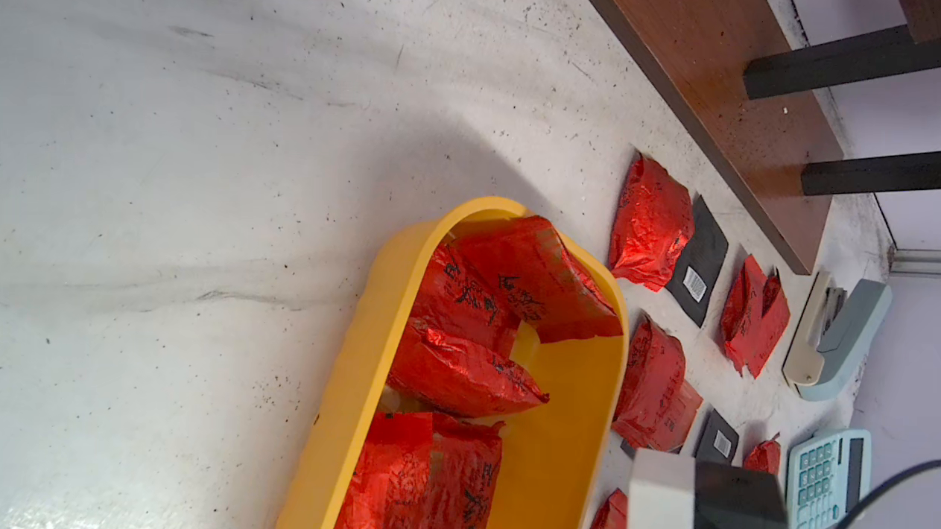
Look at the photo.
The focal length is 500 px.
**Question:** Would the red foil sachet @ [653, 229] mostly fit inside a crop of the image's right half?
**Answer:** yes

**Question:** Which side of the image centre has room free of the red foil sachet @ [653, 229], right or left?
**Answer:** left

